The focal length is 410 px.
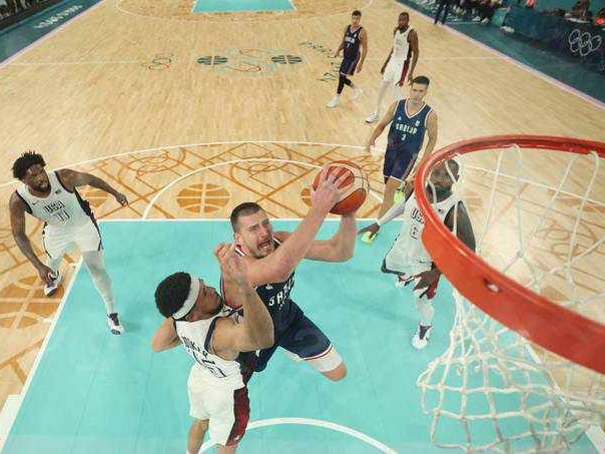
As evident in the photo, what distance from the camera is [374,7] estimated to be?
18959 mm

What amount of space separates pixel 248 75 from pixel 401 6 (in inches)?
496

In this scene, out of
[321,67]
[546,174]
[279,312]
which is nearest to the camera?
[279,312]

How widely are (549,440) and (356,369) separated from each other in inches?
59.4

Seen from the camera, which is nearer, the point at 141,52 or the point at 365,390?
the point at 365,390

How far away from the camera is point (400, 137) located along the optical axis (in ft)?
15.9

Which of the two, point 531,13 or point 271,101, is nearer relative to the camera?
point 271,101

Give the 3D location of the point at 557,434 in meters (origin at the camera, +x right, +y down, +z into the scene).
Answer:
(1.33, 1.08, 2.10)

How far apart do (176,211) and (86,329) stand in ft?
6.81

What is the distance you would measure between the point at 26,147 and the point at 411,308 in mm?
6896

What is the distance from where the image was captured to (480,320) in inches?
87.3

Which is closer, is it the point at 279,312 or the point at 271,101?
the point at 279,312

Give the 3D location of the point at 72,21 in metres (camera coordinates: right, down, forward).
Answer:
(-8.76, -7.83, 15.52)

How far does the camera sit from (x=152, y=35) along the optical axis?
14.1 meters

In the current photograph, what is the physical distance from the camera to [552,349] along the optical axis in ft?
4.56

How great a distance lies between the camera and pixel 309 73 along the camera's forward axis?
35.6 feet

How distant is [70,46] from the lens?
12609 millimetres

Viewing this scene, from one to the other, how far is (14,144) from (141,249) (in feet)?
13.7

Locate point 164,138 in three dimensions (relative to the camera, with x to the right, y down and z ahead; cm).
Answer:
(-254, -163, 750)

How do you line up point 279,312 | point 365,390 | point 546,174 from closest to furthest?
point 279,312 → point 365,390 → point 546,174

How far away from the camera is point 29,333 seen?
12.7 ft

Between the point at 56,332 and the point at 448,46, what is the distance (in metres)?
13.9

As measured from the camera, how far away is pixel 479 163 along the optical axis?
6.81 m
